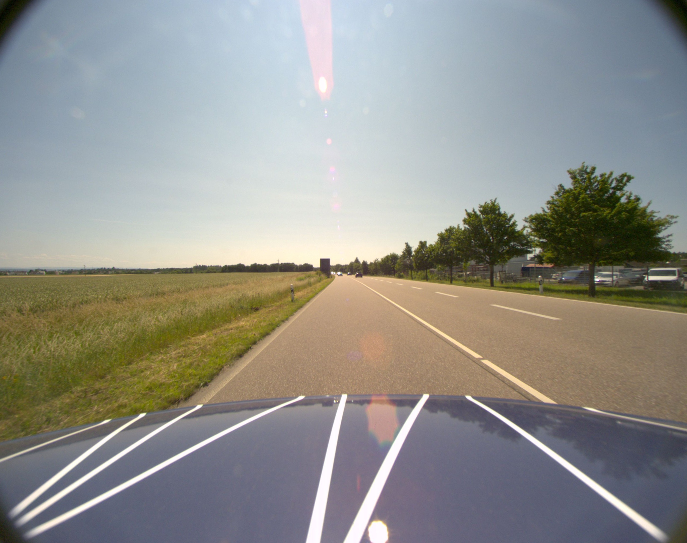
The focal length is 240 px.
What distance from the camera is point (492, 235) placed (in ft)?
75.2

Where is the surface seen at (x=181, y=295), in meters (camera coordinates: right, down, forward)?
(-11.31, 1.49, 16.75)

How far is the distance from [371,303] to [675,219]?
23359 mm

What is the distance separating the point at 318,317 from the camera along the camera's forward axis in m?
9.15

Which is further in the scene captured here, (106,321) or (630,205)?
(630,205)

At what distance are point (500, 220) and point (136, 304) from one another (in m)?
29.8

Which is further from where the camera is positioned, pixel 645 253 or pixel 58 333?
pixel 645 253

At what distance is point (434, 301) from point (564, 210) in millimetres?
10846

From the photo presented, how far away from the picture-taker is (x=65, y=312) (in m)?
9.48

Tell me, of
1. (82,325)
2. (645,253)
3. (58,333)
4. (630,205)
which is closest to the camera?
(58,333)

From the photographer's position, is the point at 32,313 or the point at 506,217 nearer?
the point at 32,313

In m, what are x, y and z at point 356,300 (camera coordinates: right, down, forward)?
(0.64, 1.48, 13.88)

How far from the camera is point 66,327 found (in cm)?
786

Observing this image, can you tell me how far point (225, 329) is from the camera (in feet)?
26.9

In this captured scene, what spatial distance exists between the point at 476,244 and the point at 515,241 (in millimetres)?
3246

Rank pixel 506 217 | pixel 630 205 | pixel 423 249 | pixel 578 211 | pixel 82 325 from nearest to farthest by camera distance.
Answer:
1. pixel 82 325
2. pixel 630 205
3. pixel 578 211
4. pixel 506 217
5. pixel 423 249

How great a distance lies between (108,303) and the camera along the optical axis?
449 inches

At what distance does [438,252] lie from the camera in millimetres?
33076

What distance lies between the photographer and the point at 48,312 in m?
9.26

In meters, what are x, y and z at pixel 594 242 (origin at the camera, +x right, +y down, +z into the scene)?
(16.23, -2.07, 15.70)

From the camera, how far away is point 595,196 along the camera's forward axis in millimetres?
14334

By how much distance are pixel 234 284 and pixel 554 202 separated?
2702cm

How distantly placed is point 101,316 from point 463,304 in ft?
48.7
